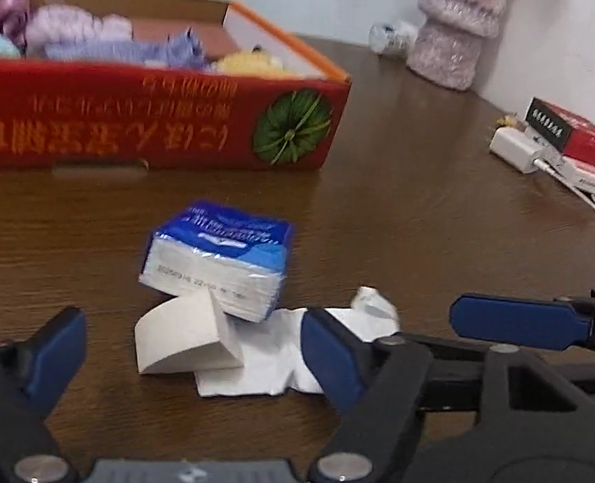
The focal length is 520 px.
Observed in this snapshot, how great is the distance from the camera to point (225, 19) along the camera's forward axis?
47.9 cm

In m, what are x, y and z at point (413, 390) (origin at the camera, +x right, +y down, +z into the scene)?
(0.022, 0.027, 0.090)

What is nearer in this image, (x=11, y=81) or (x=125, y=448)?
(x=125, y=448)

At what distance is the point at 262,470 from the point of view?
6.5cm

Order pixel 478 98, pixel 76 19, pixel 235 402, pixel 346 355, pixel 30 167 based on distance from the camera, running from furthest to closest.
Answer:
pixel 478 98
pixel 76 19
pixel 30 167
pixel 235 402
pixel 346 355

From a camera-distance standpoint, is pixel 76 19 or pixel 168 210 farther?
pixel 76 19

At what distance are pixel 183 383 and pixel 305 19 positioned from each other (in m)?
1.134

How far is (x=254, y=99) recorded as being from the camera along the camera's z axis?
0.304 m

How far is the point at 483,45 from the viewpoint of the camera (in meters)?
0.762

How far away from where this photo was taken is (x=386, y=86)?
2.065 ft

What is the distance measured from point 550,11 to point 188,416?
0.739 m

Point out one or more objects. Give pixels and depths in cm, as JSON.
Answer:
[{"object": "red pack", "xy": [573, 135], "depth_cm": 53.2}, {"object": "crumpled white tissue", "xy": [254, 366], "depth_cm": 20.2}, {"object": "blue tissue pack", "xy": [219, 255], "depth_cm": 18.8}, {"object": "red cardboard box", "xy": [87, 135], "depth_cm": 26.9}, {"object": "white sponge wedge", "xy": [184, 342], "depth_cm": 17.2}]

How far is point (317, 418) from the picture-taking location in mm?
200

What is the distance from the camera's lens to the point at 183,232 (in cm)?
19.9

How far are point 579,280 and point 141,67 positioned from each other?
0.351 m

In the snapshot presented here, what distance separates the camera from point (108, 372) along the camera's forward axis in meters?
0.184

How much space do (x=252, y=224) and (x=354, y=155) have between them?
206mm

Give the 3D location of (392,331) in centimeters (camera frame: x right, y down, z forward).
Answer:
(4.0, 3.8, 21.2)
